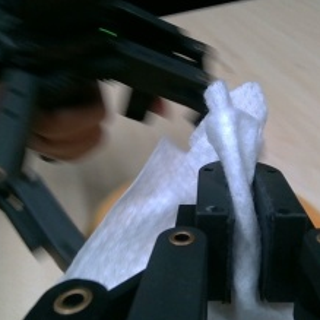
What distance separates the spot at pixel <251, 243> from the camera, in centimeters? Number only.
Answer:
8.0
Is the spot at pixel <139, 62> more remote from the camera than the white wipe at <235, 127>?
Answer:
Yes.
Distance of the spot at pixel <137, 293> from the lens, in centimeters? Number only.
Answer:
5.4
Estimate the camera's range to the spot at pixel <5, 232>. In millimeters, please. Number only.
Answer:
250
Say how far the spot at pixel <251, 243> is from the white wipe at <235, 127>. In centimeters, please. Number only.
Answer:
4.3
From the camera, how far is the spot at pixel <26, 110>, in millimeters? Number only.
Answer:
153
